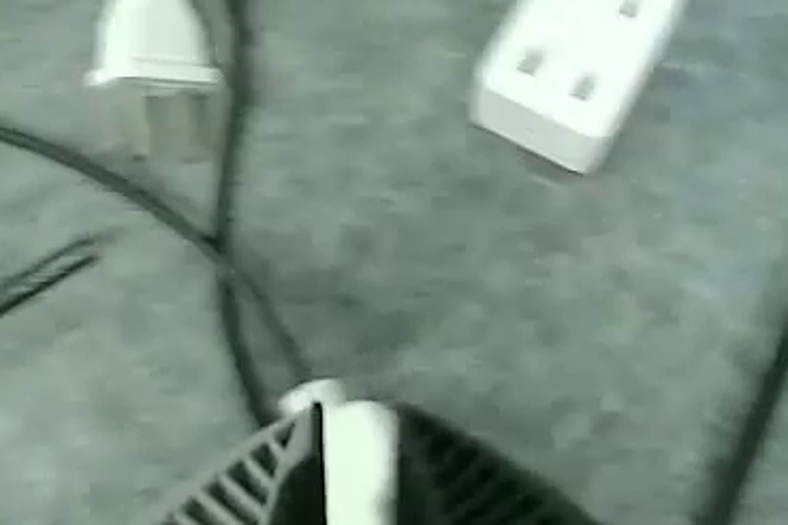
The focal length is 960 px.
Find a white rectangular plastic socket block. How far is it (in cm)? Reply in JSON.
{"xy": [571, 56], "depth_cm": 19.5}
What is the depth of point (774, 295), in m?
0.204
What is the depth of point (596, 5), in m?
0.198
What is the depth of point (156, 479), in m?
0.187
